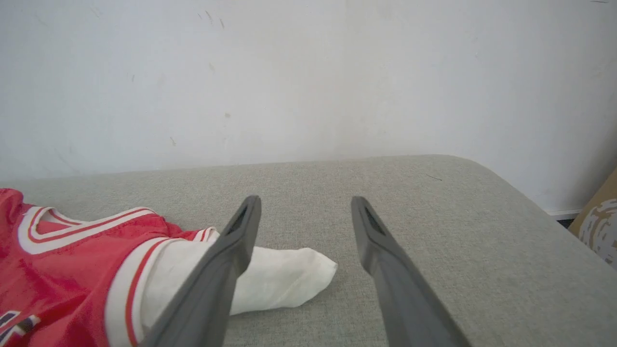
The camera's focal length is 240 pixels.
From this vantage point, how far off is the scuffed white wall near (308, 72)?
424 mm

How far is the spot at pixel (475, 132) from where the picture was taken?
495 mm

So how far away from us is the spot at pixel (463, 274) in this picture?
197 mm

